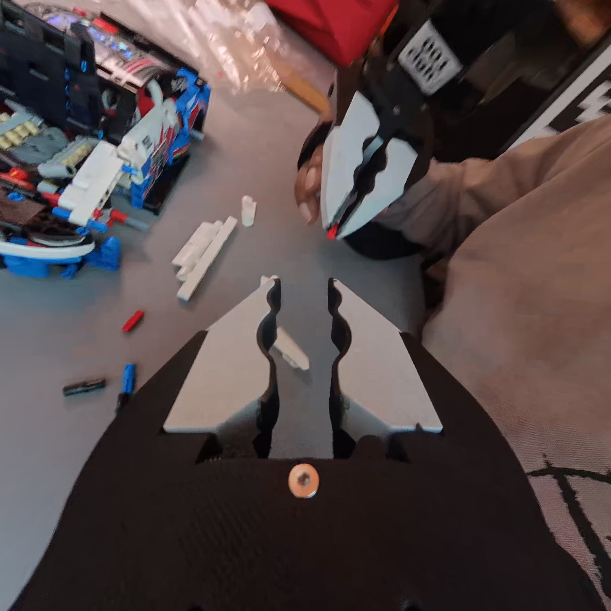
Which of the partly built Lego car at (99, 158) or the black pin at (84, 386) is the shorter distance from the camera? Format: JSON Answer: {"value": "black pin"}
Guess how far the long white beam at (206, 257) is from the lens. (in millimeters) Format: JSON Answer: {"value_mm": 203}
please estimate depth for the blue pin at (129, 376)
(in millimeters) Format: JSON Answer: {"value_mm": 139}
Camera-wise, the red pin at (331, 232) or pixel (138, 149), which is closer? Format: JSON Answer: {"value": "red pin at (331, 232)"}
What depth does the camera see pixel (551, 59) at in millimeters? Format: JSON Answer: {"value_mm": 4054}
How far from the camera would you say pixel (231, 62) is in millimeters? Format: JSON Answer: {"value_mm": 362}
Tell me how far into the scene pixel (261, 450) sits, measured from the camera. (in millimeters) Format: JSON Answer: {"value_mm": 154}
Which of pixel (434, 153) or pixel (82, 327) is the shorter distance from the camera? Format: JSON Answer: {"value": "pixel (82, 327)"}
